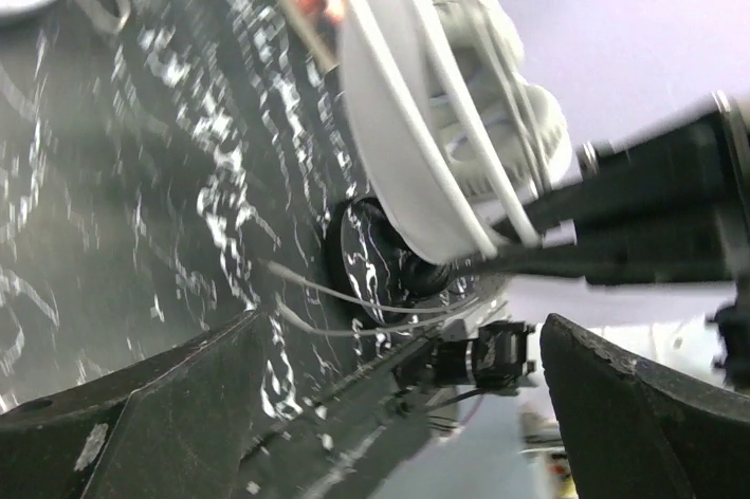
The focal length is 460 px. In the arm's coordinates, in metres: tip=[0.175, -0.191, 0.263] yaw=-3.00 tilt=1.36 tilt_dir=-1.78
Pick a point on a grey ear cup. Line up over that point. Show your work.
Grey ear cup: pixel (511, 153)
Spot straight below the gripper: (56, 346)
Error right in the image ≈ 0.096 m
Error up in the image ≈ 0.100 m
Image right, in the arm's axes = (cos(yaw), sin(yaw)) = (cos(-3.00), sin(-3.00)) = (-0.990, -0.141)
Image up, in the arm's axes = (-sin(yaw), cos(yaw)) = (0.141, -0.990)
Move = error right × image right + error up × image up = 0.096 × (-0.990, -0.141) + 0.100 × (0.141, -0.990) = (-0.081, -0.113) m
Goal = tip + move = (0.175, -0.191) + (-0.081, -0.113) = (0.094, -0.304) m
Length of the move = √((-0.081)² + (-0.113)²) = 0.139 m
Lined up before the move (within 0.02 m)? 0.139 ≥ 0.02, so no
